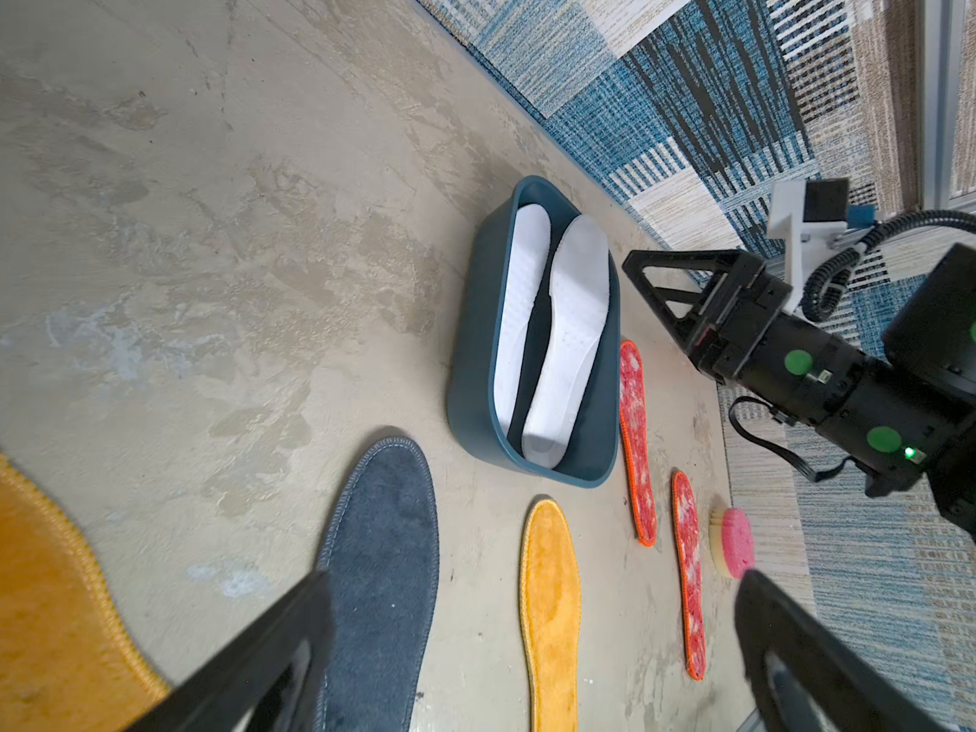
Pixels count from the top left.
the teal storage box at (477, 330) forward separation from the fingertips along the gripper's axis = 223 mm
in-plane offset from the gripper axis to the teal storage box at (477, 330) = 45 mm left, 36 mm down
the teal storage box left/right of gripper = left
